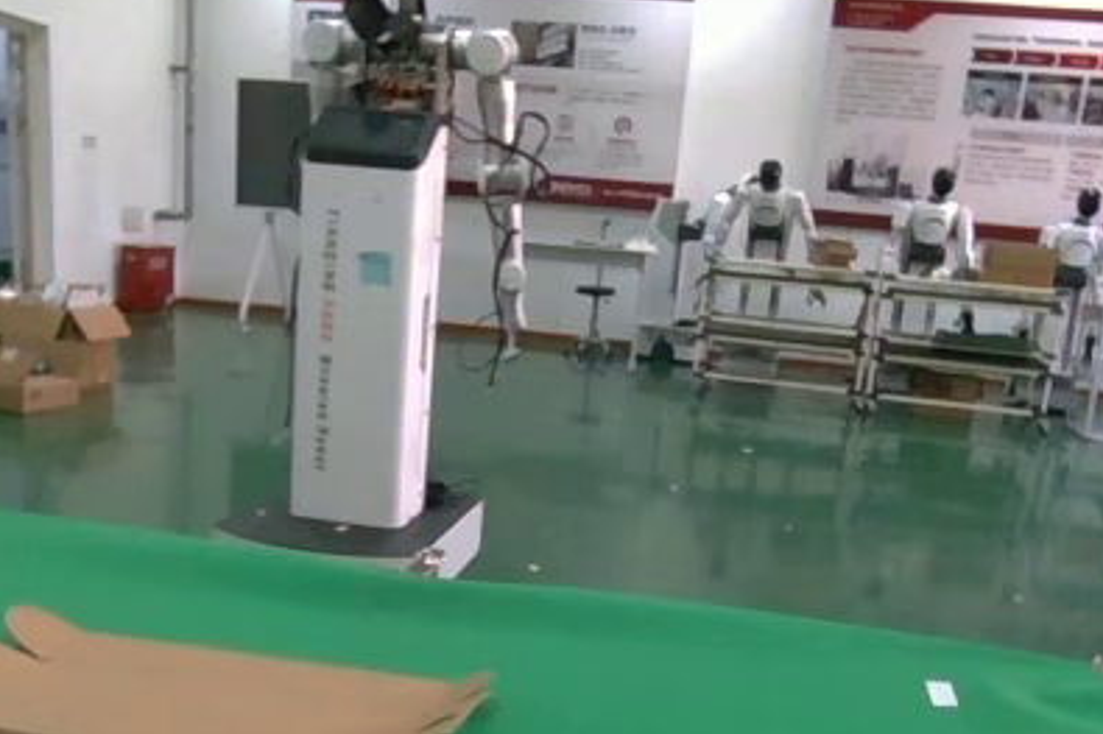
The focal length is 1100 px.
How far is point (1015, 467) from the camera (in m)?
5.077
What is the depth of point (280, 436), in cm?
461.6
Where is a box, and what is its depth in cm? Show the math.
Pixel: (1015, 263)
Edges: (983, 260), (1055, 269)
Size in the image = √((1055 − 983)² + (269 − 260)²) = 73 px
Actual size ≈ 37.5 cm
Depth = focal length × actual size ÷ size in the image = 1100 × 37.5 ÷ 73 = 565.1 cm
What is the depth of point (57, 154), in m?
6.298
